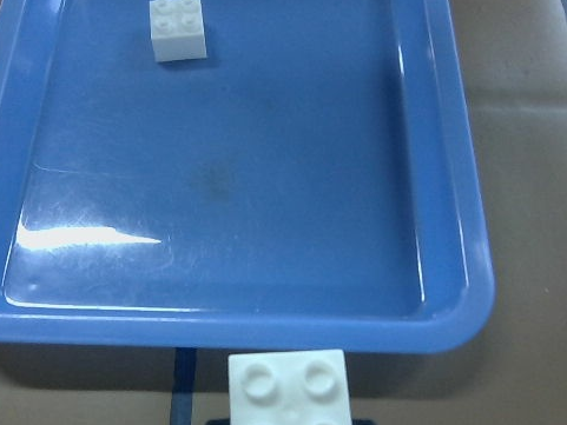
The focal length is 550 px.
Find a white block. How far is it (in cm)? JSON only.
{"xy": [290, 417], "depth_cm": 14.6}
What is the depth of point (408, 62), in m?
0.333
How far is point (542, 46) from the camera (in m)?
0.347
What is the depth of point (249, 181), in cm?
30.6
